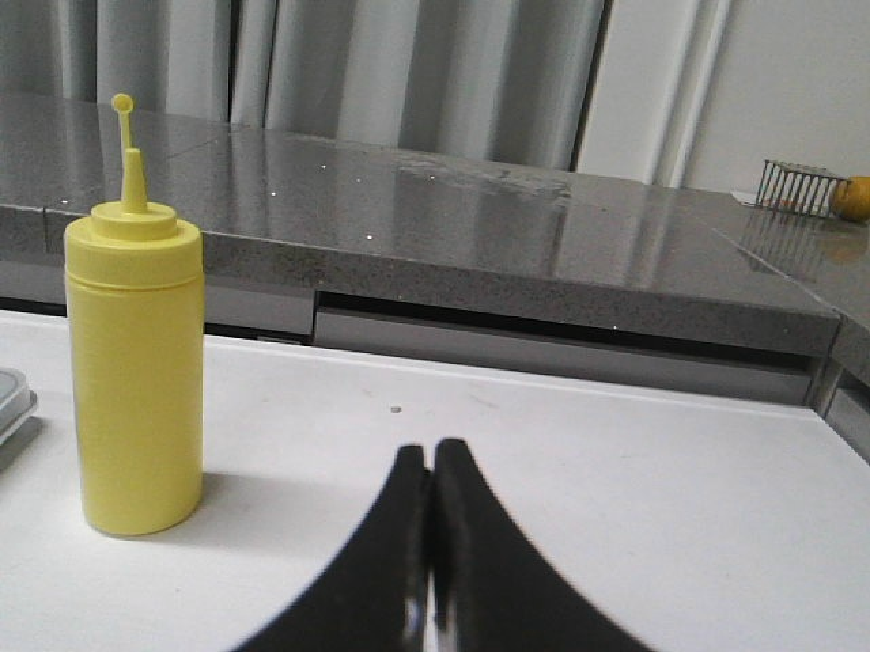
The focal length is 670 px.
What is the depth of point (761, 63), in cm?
108.4
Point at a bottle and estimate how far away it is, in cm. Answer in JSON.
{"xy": [133, 257], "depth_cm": 30.2}
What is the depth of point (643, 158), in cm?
113.3
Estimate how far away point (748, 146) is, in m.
1.135
